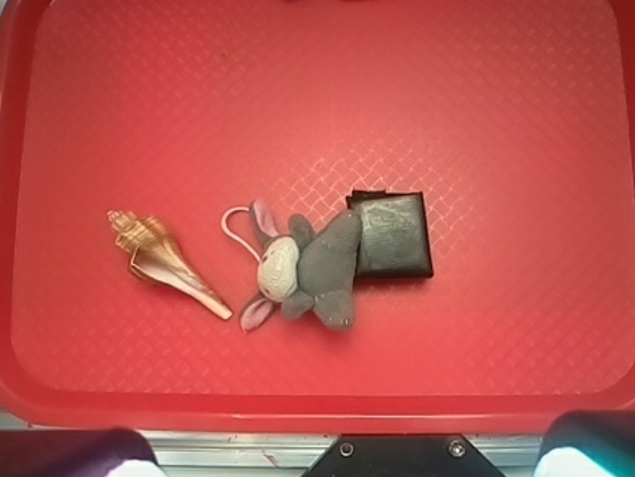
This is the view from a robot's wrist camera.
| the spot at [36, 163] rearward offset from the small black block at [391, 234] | 5cm |
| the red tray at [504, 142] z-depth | 30cm |
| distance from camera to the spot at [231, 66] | 32cm |
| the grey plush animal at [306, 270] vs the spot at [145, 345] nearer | the grey plush animal at [306, 270] |
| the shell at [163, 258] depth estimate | 28cm |
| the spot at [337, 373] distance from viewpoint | 29cm |
